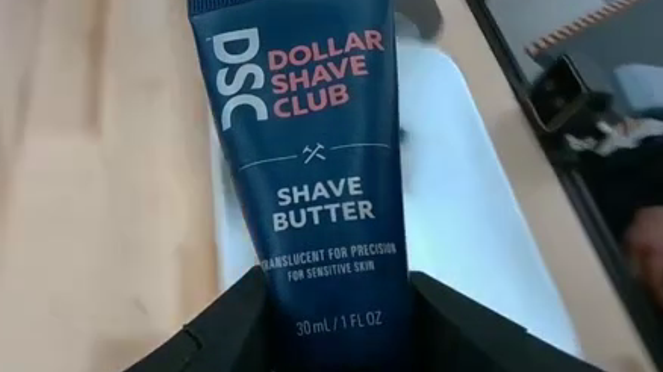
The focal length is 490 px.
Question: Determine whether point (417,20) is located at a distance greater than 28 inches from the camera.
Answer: No

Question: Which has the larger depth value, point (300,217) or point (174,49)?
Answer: Point (174,49)

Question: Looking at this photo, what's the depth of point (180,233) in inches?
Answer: 10.6 inches

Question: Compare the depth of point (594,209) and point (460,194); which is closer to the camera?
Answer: Point (460,194)

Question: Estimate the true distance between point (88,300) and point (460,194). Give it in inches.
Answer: 8.4 inches

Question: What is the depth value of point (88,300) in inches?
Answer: 9.3 inches

